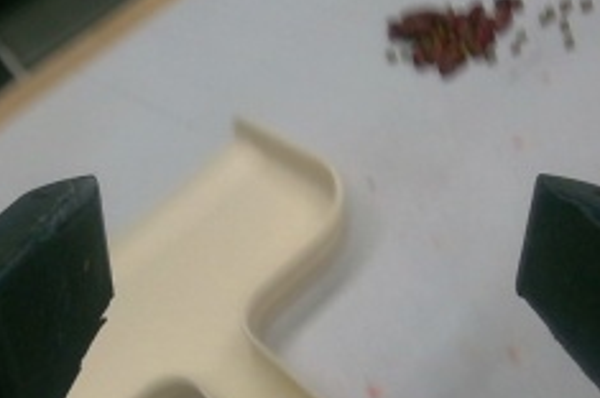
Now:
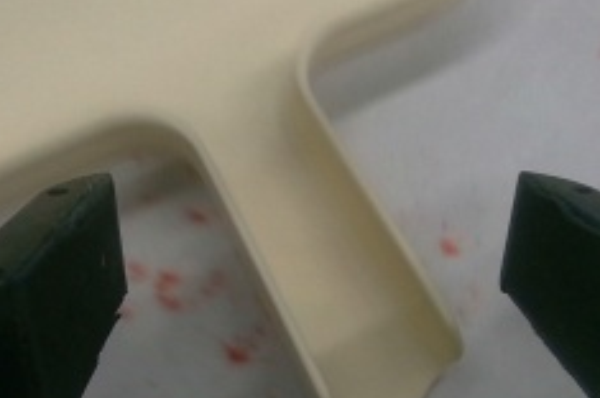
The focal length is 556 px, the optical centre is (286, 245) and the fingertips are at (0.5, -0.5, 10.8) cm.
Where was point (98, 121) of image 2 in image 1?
[145, 387]
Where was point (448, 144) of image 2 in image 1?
[356, 332]
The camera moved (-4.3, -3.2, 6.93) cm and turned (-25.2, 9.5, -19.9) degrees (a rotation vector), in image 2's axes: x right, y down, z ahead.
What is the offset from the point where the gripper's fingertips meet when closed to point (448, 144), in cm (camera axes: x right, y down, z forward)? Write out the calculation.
Match in image 1: (356, 332)
Lens distortion: small
With the camera's turn undone = (356, 332) rotated by (25.2, -9.5, 19.9) degrees = (273, 90)
Shift in x = 273 − 448 = -175 px
Pixels from centre = 273 − 286 = -13 px
Depth = (focal length × move right − pixels from centre × move ahead) / shift = (556 × (-4.3) − (-13) × 6.93) / (-175) = (-2390.8 − (-90.09)) / (-175) = -2300.71 / (-175) = 13.1 cm
Right of the camera = (x − centre x) × depth / focal length = (448 − 286) × 13.1 / 556 = 3.8 cm
Down from the camera = (y − centre y) × depth / focal length = (144 − 245) × 13.1 / 556 = -2.4 cm
From the fingertips = (right, down, depth) − fingertips = (3.8, -2.4, 13.1) − (0.5, -0.5, 10.8) = (3.3, -1.9, 2.3) cm
Between the fingers? no
